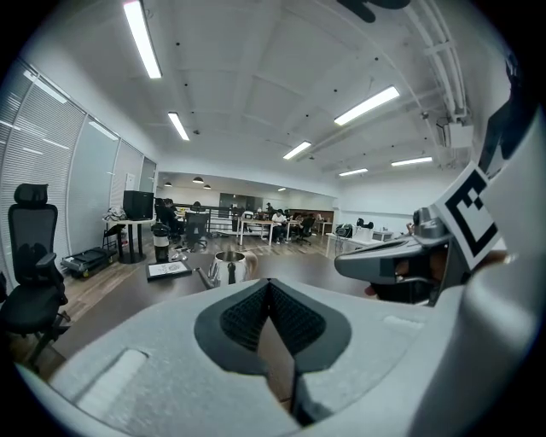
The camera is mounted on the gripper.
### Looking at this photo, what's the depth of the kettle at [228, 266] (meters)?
About 0.348 m

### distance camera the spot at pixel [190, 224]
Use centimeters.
About 256.4 cm

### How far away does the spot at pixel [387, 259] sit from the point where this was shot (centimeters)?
About 9.7 cm

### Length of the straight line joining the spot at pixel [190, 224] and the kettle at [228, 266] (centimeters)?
About 273.9 cm

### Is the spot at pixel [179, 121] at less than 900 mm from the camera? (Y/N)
N

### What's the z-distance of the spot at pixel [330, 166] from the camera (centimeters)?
About 540.8 cm

